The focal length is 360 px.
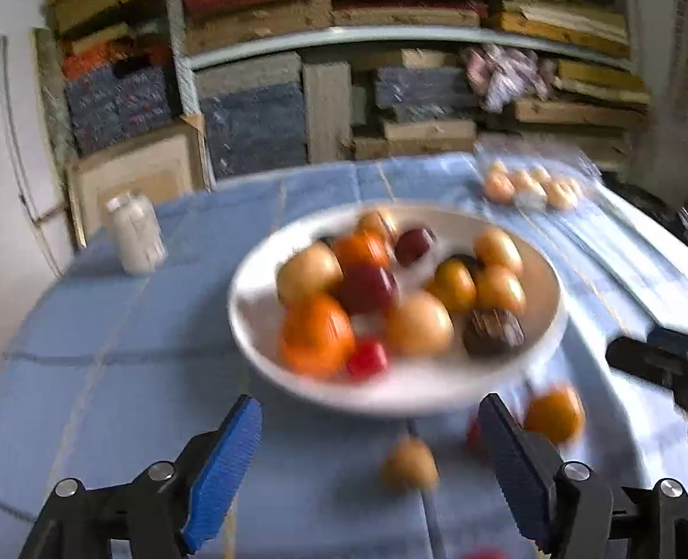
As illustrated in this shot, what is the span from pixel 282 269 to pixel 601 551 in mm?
229

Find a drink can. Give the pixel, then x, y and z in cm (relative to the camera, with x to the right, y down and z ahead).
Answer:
(135, 235), at (-24.4, -5.5, 36.6)

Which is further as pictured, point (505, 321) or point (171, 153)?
point (171, 153)

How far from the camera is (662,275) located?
27.8 cm

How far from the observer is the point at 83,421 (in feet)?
0.70

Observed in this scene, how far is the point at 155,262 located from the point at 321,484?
340mm

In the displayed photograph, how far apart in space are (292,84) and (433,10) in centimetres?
58.0

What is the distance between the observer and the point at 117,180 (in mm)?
1153

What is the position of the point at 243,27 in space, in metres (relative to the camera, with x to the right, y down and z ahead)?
(-0.363, -0.879, 0.987)

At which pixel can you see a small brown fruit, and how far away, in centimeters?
(409, 468), 15.2 centimeters

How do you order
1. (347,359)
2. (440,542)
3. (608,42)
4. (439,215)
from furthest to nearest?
(608,42) → (439,215) → (347,359) → (440,542)

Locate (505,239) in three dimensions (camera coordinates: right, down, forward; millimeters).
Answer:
(130, -34, 270)

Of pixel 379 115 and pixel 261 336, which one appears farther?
pixel 379 115

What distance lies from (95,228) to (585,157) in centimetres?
157.8

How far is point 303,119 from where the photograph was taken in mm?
1244

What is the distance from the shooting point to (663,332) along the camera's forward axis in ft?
0.45

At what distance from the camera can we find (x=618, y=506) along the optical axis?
0.172 ft

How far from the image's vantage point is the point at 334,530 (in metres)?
0.15

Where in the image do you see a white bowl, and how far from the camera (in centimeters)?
(330, 397), 17.8 centimeters

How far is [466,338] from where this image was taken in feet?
0.72

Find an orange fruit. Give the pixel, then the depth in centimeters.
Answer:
(555, 415), 15.2 centimeters
